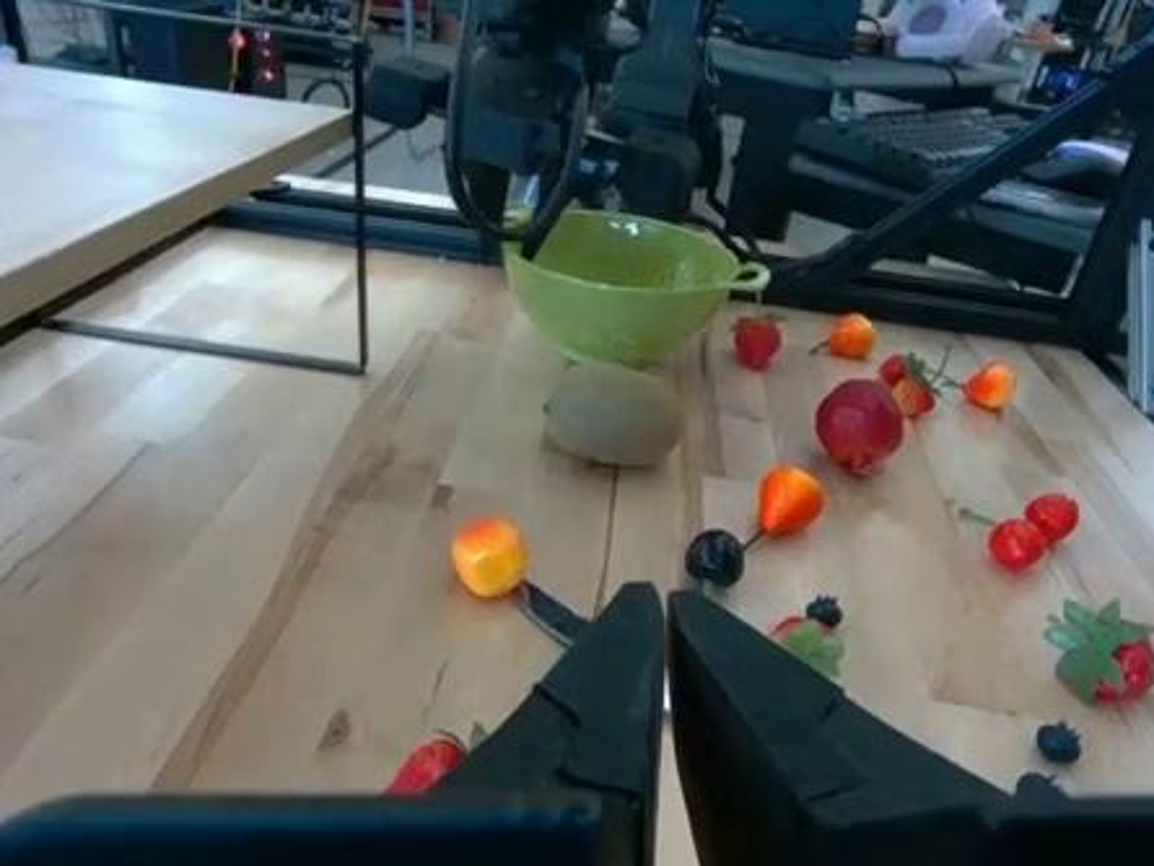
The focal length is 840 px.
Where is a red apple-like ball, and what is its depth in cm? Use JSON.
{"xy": [859, 418], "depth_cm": 45.2}
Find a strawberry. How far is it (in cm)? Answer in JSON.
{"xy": [1108, 662], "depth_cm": 32.7}
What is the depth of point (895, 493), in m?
0.455
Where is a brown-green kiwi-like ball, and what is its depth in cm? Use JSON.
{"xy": [613, 405], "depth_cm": 42.4}
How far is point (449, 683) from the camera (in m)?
0.305
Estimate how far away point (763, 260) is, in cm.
72.0
